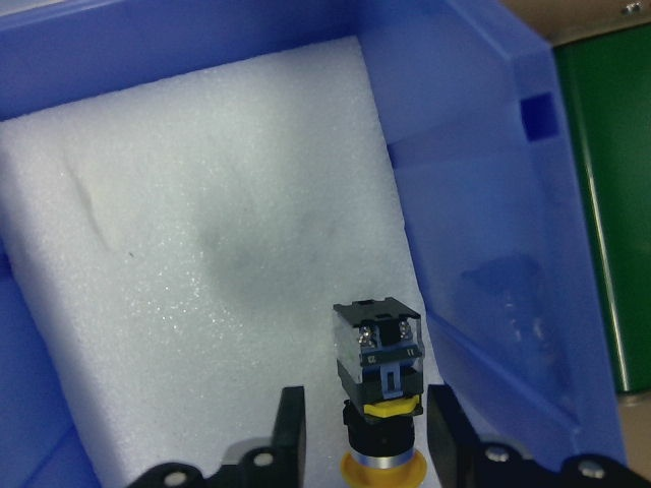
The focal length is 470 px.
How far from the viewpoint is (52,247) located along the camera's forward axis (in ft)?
0.67

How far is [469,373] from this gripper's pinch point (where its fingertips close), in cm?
5.6

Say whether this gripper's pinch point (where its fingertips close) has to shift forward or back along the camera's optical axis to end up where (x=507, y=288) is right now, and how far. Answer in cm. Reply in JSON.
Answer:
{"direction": "back", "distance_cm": 1.8}

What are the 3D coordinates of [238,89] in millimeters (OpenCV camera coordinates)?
(-40, -69, 208)

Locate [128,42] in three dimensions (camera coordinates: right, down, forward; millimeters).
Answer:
(-77, -79, 182)

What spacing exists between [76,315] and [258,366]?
0.274 ft

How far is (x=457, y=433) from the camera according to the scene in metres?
0.12

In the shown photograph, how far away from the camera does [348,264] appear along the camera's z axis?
0.727ft

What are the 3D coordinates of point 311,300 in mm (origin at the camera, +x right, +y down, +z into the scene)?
(-8, 26, 221)

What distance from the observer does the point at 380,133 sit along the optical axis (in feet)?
0.71

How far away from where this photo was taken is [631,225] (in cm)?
19.5

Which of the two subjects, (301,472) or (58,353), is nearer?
(301,472)

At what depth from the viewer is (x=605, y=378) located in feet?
0.40

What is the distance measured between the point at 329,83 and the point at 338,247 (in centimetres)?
7.4

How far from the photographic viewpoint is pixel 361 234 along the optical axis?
0.22 meters

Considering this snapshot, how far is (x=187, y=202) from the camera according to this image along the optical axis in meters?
0.21

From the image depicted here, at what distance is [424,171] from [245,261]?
0.09m

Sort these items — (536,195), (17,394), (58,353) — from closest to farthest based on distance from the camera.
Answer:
1. (536,195)
2. (17,394)
3. (58,353)

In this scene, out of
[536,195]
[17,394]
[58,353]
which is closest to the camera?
[536,195]

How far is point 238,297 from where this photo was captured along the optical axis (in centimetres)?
21.6

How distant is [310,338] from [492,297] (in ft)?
0.32

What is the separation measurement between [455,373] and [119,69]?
0.632ft

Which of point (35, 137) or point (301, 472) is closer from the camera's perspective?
point (301, 472)

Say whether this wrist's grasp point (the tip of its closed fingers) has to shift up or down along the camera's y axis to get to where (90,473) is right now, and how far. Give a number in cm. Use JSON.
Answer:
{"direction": "down", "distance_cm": 4.6}

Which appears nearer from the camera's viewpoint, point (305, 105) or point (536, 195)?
point (536, 195)

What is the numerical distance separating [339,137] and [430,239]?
0.06m

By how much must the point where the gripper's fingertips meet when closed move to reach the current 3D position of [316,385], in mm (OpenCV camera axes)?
(-18, 9, 64)
